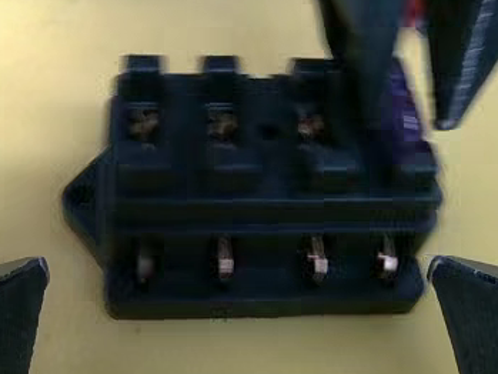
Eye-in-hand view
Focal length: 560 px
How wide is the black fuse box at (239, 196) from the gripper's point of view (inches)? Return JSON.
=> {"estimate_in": 1.9}
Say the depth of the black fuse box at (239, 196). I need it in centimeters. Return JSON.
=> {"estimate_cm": 10.3}
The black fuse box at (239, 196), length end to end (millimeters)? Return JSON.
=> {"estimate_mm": 79}
